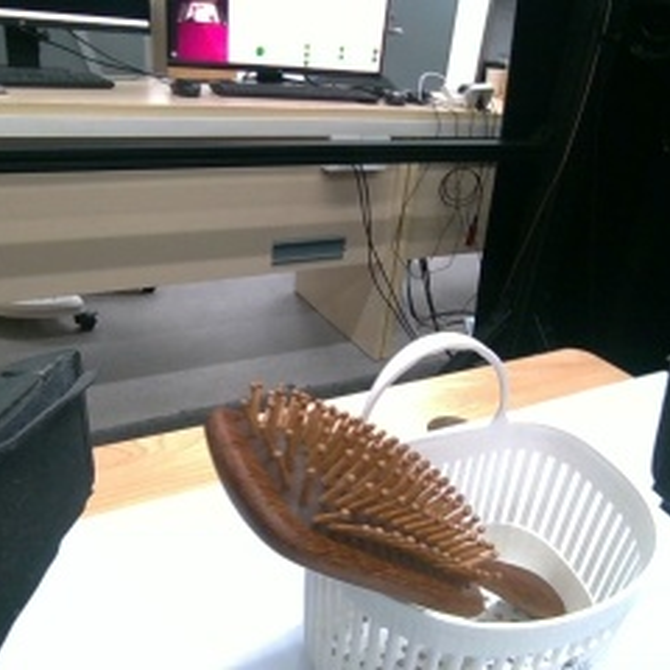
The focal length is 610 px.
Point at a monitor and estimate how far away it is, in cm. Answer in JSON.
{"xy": [269, 37], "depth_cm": 160.8}
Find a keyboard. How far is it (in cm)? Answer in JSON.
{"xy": [230, 90], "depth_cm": 149.6}
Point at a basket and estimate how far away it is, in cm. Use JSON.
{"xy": [559, 506], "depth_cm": 32.9}
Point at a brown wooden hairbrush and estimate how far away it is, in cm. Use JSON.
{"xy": [344, 501], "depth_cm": 19.3}
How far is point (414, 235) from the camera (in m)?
1.70
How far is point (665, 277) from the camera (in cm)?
139.3
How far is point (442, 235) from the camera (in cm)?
174.3
